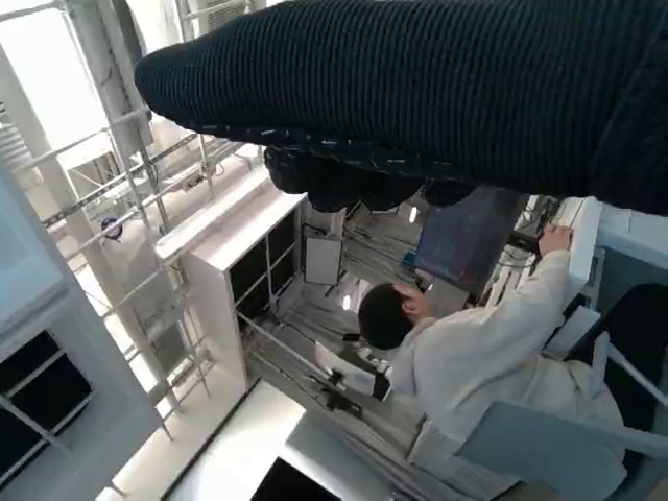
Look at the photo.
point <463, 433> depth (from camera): 1048mm
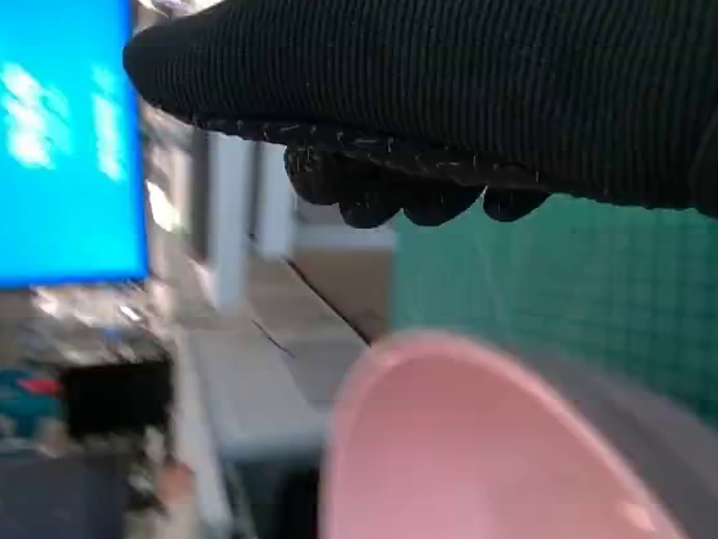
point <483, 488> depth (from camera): 206mm
